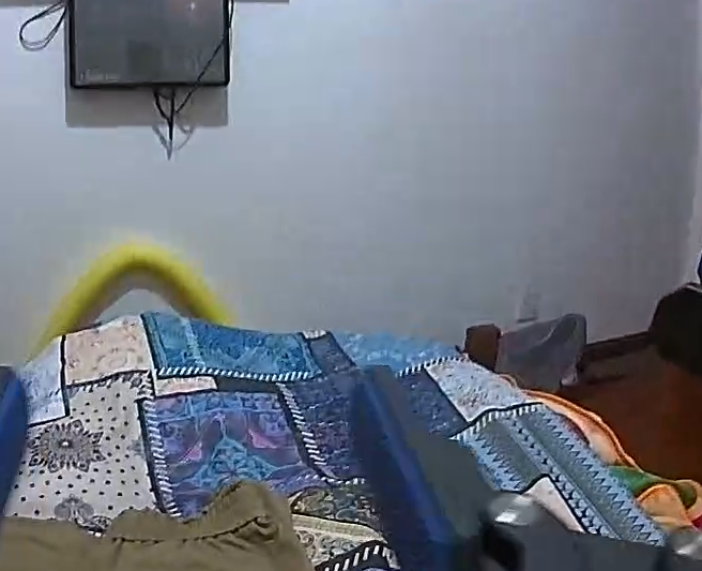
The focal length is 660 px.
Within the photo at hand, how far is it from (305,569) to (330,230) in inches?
53.76

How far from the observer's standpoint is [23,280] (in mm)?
1550

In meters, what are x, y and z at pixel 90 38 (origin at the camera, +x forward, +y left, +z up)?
(1.384, 0.600, 0.585)

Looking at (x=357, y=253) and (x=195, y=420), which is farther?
(x=357, y=253)

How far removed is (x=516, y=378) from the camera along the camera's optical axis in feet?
6.199

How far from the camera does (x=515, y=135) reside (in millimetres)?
1998

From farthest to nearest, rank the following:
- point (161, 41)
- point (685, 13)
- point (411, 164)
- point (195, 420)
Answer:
point (685, 13) > point (411, 164) > point (161, 41) > point (195, 420)

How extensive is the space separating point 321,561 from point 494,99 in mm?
1647

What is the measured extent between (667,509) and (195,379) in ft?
2.125

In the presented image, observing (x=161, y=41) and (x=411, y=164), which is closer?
(x=161, y=41)

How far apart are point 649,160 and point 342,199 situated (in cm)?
125.9

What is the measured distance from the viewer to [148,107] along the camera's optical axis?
1.553 m

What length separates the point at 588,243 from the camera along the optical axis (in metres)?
2.257

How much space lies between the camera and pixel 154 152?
1594 millimetres

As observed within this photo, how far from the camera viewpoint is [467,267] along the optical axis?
2.069 meters

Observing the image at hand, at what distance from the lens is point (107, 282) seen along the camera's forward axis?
1.618 m

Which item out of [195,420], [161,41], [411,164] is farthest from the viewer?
[411,164]

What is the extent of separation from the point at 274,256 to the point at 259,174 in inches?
9.21

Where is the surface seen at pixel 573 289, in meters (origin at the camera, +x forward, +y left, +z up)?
(2.293, -0.810, -0.030)

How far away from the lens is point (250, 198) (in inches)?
67.98

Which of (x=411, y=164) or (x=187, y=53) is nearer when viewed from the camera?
(x=187, y=53)

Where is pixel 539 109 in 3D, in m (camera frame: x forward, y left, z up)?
(2.010, -0.626, 0.537)

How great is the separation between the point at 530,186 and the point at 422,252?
439mm
